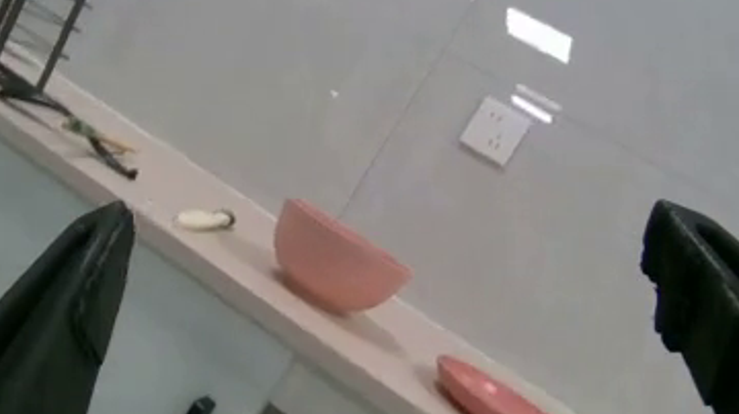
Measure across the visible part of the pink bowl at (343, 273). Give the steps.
Real span ~ 12.1 cm
Endpoints: (276, 229), (382, 300)
Span in pixels = sqrt((382 - 276)**2 + (300 - 229)**2) = 128 px
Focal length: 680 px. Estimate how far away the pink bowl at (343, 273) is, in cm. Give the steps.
Depth = focal length * real span / span in pixels = 680 * 12.1 / 128 = 64.3 cm
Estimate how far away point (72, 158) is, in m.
0.59
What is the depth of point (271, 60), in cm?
118.8
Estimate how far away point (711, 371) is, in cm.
9.8
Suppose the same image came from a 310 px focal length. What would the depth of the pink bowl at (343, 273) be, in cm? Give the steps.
Depth = focal length * real span / span in pixels = 310 * 12.1 / 128 = 29.3 cm
